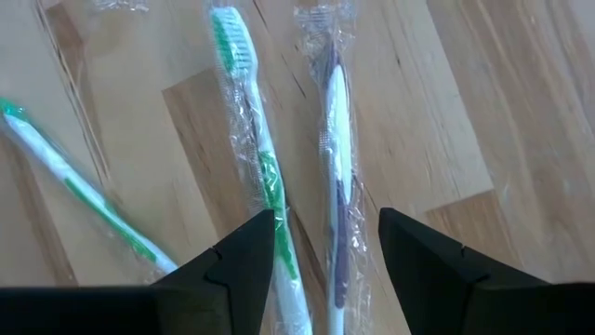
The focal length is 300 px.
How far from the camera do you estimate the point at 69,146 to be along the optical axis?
6.26 inches

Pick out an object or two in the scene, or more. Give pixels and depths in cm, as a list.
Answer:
- table (446, 111): 13.4 cm
- purple-accented wrapped toothbrush (337, 186): 13.4 cm

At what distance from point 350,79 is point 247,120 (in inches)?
1.99

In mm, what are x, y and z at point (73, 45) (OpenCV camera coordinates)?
(-119, -63, 154)

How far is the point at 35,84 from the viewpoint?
15.9 cm

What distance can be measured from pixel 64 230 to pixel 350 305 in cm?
15.8

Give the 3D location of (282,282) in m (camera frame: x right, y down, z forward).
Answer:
(-0.010, 0.055, 0.143)

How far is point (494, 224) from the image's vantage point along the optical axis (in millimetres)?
134

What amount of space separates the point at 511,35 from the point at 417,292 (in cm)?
11.9

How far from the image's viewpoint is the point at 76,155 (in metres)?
0.159

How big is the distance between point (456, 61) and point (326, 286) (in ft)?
0.391

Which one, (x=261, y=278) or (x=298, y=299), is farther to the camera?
(x=298, y=299)

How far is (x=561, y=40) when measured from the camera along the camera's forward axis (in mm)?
126

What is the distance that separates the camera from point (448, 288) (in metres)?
0.064

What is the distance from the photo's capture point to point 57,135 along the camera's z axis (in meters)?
0.159

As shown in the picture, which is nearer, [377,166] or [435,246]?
[435,246]

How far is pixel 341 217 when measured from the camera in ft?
0.450

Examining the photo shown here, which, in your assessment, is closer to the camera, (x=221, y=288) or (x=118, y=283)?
(x=221, y=288)
